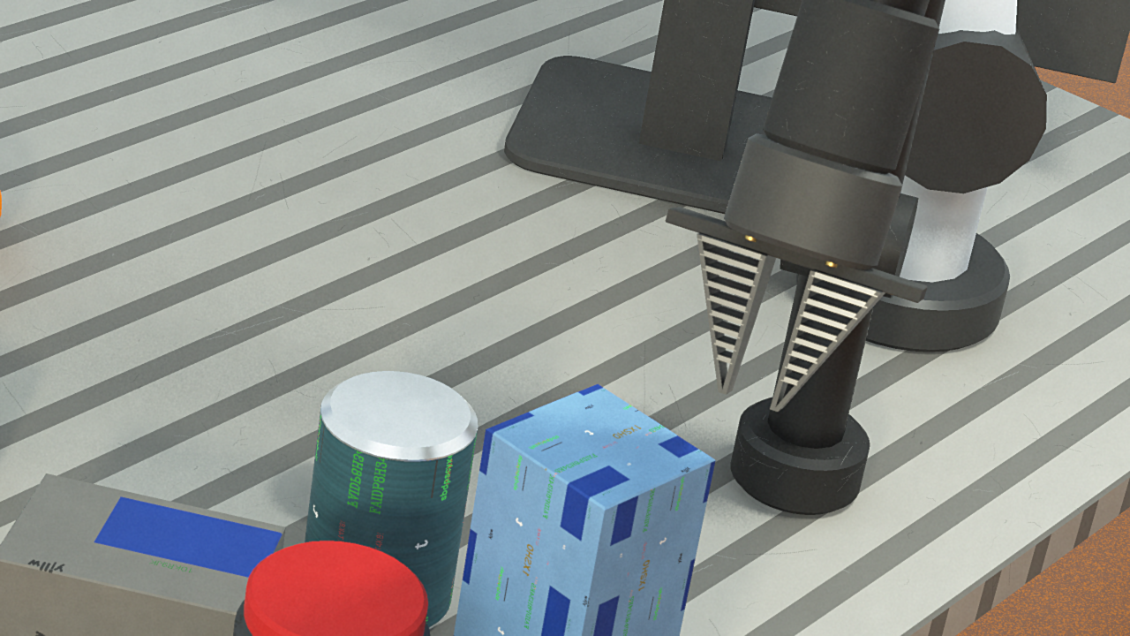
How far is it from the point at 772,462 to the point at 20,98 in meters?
0.58

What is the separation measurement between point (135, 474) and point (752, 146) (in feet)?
1.46

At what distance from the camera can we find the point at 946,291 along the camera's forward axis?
1.65 m

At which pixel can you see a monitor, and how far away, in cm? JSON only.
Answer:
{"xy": [697, 92], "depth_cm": 179.1}

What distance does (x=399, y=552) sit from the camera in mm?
1306

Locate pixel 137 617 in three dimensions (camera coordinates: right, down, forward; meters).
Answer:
(-0.187, 0.131, 1.223)

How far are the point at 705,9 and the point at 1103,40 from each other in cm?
24.9

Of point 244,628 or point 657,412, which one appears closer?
point 244,628

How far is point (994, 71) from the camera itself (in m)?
1.57

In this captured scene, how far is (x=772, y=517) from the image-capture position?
147.7 centimetres

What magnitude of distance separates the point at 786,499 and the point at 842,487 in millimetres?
31

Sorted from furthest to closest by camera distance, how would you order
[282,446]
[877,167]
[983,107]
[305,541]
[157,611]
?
[983,107], [282,446], [305,541], [157,611], [877,167]

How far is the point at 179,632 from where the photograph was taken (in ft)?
4.01

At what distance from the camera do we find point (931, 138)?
1590 millimetres

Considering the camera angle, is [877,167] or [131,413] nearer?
[877,167]

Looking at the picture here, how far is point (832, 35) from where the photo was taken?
1106mm

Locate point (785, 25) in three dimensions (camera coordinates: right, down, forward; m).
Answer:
(0.161, -0.214, 2.044)

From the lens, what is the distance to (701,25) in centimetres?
176.9
